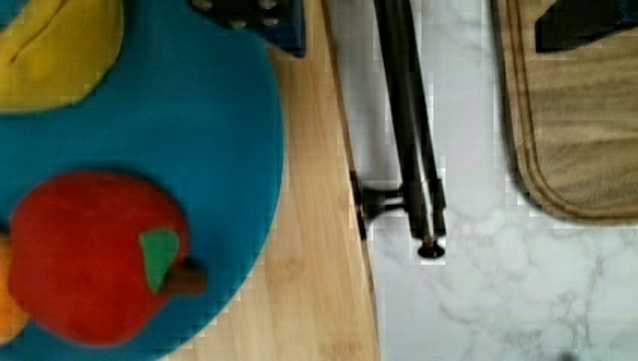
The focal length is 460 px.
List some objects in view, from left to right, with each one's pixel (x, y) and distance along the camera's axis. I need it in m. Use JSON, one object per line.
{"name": "yellow toy banana", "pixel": [54, 53], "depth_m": 0.195}
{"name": "red toy apple", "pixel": [97, 254], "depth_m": 0.176}
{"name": "blue plate", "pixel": [190, 106], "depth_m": 0.237}
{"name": "wooden cutting board", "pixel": [309, 295], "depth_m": 0.241}
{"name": "wooden cutting board", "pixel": [572, 116], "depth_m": 0.336}

